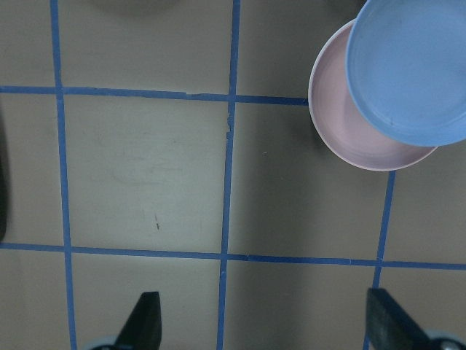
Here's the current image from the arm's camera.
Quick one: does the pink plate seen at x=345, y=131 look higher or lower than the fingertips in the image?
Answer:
higher
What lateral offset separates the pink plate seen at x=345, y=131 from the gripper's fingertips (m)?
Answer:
right by 0.143 m
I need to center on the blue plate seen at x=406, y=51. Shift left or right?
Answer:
right
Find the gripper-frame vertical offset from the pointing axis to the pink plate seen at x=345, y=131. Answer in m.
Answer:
up by 0.086 m
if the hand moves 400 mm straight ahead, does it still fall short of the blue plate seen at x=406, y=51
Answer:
nope
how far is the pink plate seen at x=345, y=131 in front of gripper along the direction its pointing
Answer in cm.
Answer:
about 32.3 cm
